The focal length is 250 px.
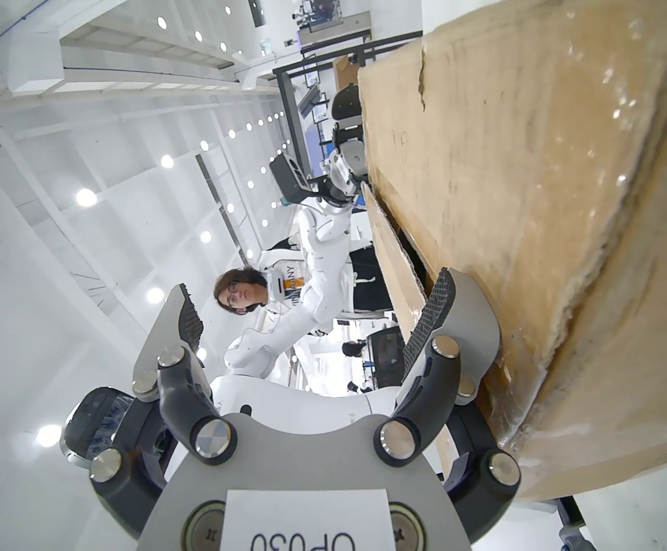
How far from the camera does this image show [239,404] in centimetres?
52.4

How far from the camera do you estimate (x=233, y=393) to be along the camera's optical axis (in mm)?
546

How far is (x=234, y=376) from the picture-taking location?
0.606 meters

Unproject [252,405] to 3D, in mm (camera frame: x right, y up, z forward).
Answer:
(-145, -300, 526)

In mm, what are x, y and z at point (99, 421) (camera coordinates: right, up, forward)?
(-472, -337, 502)

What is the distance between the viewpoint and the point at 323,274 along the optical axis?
2.008ft

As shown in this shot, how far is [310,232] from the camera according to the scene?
0.513m

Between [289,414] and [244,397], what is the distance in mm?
108

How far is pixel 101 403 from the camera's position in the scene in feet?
1.727

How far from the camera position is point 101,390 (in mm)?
544

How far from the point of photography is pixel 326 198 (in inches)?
16.68

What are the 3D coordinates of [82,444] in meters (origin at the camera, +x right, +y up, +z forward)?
(-0.487, -0.370, 0.468)

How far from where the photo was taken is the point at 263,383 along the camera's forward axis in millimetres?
586
